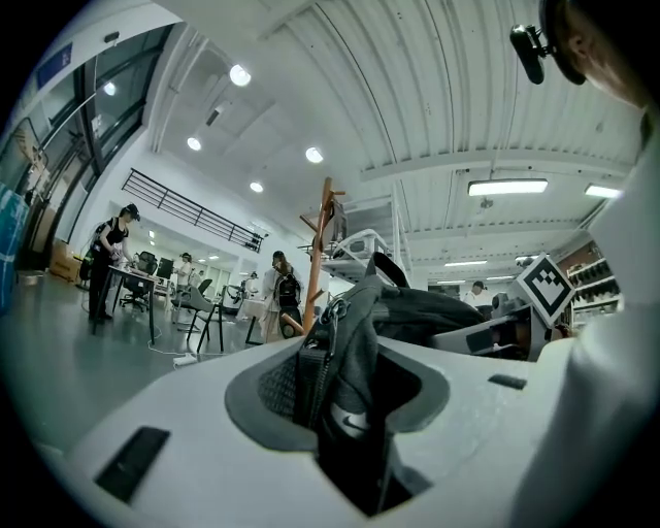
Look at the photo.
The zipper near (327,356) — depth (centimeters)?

8.4 centimeters

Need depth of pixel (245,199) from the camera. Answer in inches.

221.9 inches

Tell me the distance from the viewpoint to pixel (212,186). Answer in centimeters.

440.8 centimeters

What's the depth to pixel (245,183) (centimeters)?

494.1 centimeters

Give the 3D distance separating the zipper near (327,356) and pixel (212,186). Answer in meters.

6.614 meters

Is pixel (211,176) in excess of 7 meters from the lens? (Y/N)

N

